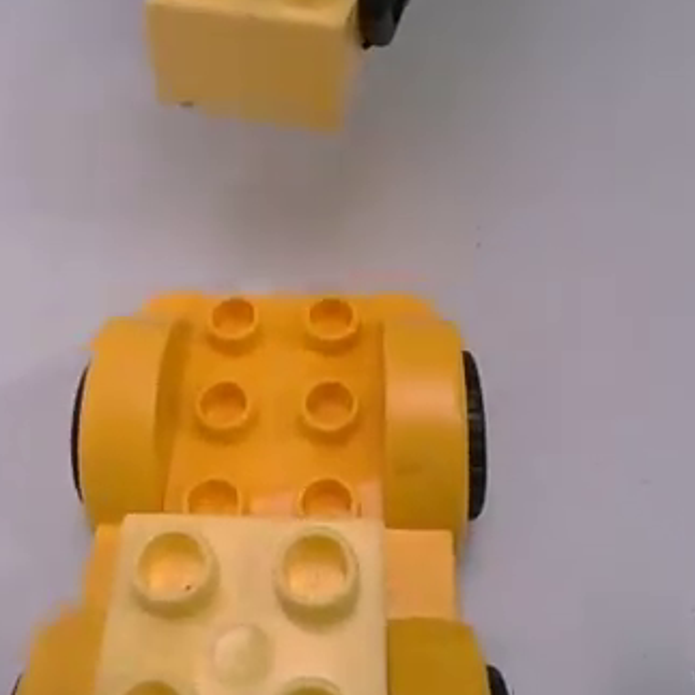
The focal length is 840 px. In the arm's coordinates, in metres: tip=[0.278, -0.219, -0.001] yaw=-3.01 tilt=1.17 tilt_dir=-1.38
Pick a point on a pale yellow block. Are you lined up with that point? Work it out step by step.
Pale yellow block: pixel (239, 653)
Going straight down, the gripper lands at: (295, 599)
Gap right in the image ≈ -0.006 m
Gap up in the image ≈ -0.005 m
Image right, in the arm's axes = (cos(yaw), sin(yaw)) = (cos(-3.01), sin(-3.01)) = (-0.991, -0.131)
Image up, in the arm's axes = (-sin(yaw), cos(yaw)) = (0.131, -0.991)
Move = gap right × image right + gap up × image up = -0.006 × (-0.991, -0.131) + (-0.005) × (0.131, -0.991) = (0.005, 0.006) m
Target = tip + move = (0.278, -0.219) + (0.005, 0.006) = (0.283, -0.213) m
Distance to move = √(0.005² + 0.006²) = 0.008 m
Lined up (within 0.02 m)? 0.008 < 0.02, so yes
